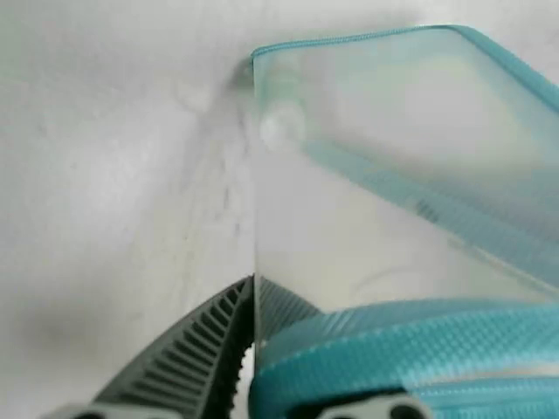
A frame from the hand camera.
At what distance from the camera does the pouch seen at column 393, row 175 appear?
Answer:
22.2 cm
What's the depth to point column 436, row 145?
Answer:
21.9 cm
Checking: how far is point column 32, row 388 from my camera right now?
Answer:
28.1 cm
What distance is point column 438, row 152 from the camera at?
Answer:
22.0 cm
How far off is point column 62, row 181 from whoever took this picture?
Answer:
25.0 cm
